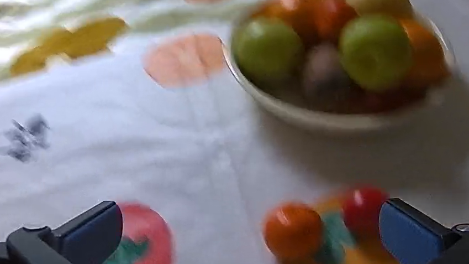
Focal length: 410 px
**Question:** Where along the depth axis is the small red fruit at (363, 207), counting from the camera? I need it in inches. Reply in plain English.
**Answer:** From where the picture was taken, the small red fruit at (363, 207) is about 9.6 in away.

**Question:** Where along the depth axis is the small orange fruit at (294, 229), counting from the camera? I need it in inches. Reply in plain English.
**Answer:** From where the picture was taken, the small orange fruit at (294, 229) is about 9.1 in away.

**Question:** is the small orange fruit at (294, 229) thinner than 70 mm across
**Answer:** yes

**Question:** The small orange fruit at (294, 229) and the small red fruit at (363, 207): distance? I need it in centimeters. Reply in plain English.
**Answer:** The 3D distance between the small orange fruit at (294, 229) and the small red fruit at (363, 207) comes to 4.7 cm.

